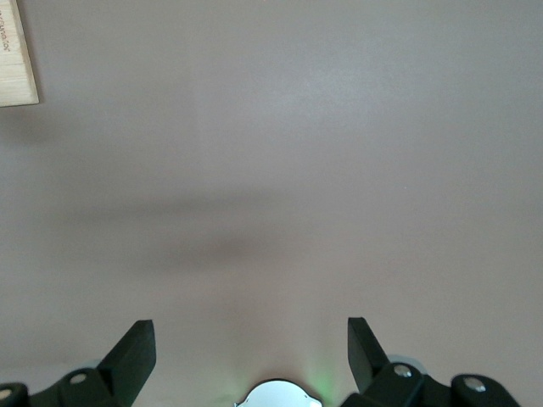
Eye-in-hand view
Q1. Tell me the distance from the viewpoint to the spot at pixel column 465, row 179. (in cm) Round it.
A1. Around 60cm.

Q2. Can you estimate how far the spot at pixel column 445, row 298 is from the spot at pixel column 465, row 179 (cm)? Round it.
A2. That's roughly 24cm.

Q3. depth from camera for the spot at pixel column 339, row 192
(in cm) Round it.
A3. 61cm.

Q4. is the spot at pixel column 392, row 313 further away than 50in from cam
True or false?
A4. False

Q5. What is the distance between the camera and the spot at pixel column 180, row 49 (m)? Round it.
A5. Depth: 0.56m.

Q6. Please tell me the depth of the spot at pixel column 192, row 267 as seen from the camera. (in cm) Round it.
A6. Roughly 65cm from the viewpoint.

